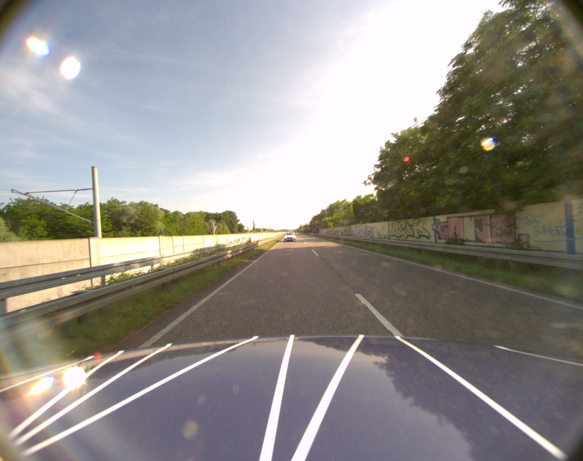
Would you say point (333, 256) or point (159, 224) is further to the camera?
point (159, 224)

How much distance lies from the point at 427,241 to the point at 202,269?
13378 millimetres

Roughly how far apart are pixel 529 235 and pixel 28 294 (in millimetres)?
14312

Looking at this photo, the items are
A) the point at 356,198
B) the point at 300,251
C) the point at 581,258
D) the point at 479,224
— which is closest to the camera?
the point at 581,258

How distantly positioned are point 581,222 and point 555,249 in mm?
1065

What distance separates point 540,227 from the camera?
7.02 meters

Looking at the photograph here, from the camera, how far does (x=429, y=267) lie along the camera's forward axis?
26.6 feet

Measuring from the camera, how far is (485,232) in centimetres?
908

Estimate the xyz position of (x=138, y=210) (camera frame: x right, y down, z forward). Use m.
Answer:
(-43.91, -6.44, 58.38)

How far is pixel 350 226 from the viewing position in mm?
30984

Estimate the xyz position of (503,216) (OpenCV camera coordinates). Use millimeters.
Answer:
(8121, -610, 7894)

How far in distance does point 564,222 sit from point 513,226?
1474 mm

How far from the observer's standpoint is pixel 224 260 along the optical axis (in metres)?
9.01

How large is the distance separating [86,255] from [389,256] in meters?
15.6

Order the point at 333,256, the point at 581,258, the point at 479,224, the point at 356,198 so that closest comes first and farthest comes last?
the point at 581,258 → the point at 479,224 → the point at 333,256 → the point at 356,198

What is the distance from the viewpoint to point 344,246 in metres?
21.5

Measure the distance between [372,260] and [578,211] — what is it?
699cm

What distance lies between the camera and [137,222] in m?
58.9

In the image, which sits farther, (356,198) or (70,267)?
(356,198)

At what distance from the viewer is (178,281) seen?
211 inches

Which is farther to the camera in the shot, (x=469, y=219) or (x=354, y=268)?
(x=469, y=219)

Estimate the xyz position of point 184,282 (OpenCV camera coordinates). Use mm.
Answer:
(-3280, 1504, 6183)

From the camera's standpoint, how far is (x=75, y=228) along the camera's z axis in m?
57.1
